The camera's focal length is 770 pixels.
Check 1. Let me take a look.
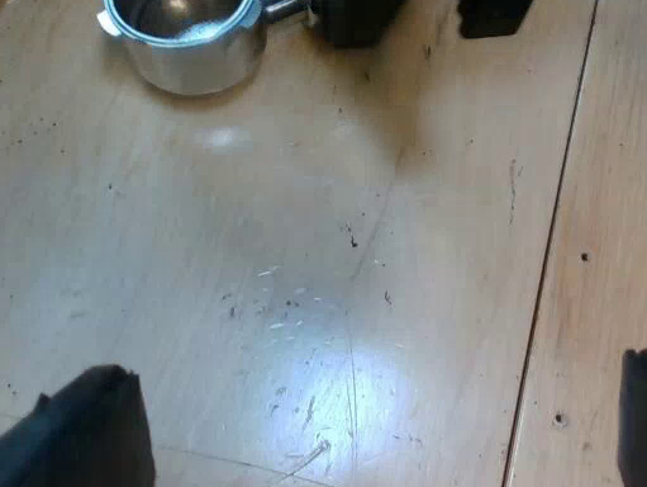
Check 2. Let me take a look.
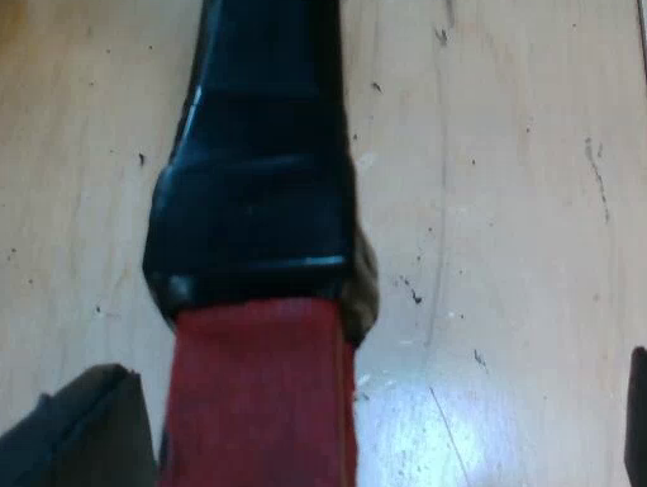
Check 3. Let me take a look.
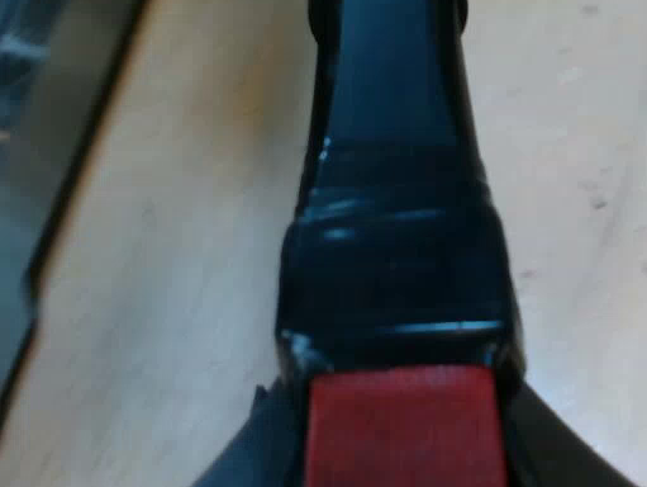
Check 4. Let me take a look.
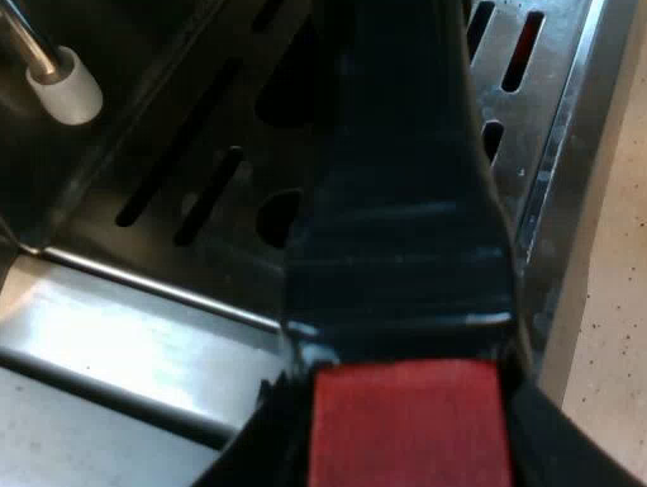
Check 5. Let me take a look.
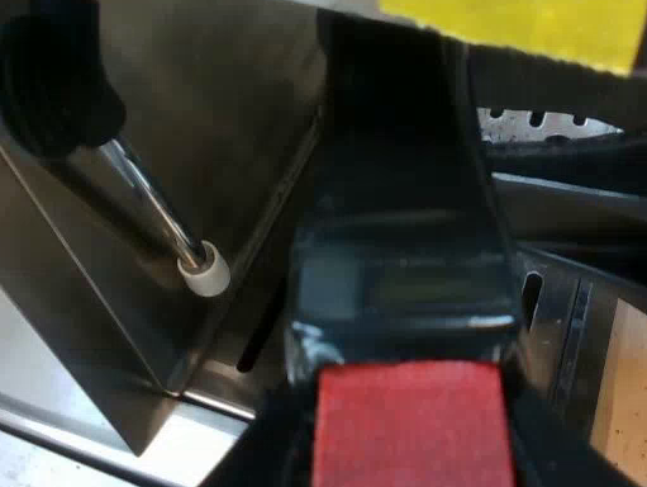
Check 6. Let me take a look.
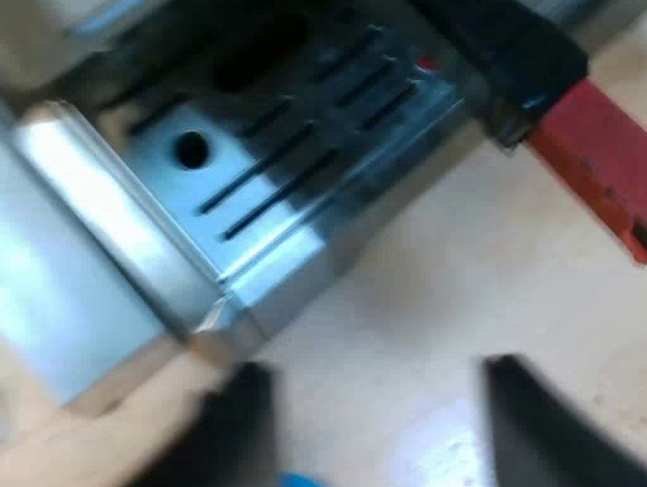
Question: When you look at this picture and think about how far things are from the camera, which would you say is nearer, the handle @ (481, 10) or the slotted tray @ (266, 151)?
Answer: the handle

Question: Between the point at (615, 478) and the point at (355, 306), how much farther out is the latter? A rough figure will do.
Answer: 297 millimeters

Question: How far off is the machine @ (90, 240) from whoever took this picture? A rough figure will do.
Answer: 331 millimeters

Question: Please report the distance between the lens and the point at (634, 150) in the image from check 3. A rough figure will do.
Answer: 260 millimeters

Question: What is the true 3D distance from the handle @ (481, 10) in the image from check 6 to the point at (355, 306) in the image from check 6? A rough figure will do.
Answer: 199 millimeters

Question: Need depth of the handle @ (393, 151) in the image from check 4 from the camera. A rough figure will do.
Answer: 97 millimeters

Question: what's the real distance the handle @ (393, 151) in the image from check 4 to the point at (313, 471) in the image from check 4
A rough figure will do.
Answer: 41 millimeters

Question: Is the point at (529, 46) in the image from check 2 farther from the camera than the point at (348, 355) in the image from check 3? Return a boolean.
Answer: true

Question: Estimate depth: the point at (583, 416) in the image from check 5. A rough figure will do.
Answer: 226 millimeters

